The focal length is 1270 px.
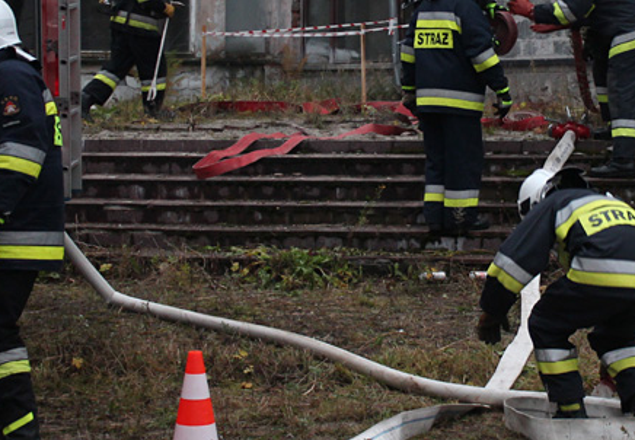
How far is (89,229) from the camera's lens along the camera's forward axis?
30.4ft

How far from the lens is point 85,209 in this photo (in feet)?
31.2

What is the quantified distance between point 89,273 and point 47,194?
2726mm

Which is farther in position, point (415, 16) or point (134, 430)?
point (415, 16)

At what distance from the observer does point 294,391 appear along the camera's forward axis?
6081mm

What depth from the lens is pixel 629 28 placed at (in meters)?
8.98

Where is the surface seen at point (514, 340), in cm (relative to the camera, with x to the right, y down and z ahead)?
(103, 62, 667)

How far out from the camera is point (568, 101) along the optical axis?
41.6 feet

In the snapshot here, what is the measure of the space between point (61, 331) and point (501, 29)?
4282 millimetres

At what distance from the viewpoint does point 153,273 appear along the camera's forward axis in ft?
28.6

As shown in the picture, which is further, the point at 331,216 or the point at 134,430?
the point at 331,216

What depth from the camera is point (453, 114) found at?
852 cm

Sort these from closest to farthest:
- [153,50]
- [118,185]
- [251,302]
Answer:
[251,302] < [118,185] < [153,50]

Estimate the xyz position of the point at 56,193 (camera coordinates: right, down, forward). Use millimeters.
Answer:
(-1076, -111, 5251)

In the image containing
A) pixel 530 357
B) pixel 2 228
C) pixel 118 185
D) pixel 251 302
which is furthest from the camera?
pixel 118 185

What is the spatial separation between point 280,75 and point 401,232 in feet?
34.1

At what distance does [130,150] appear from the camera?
991 cm

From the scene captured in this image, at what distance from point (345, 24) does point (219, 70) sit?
2.02 metres

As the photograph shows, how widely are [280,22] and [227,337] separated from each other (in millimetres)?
13210

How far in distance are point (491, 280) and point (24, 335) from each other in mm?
3045

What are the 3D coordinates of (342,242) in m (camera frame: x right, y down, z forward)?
(0.18, 0.16, 9.07)

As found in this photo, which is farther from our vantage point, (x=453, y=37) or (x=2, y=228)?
(x=453, y=37)

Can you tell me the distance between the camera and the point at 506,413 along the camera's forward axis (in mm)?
5434
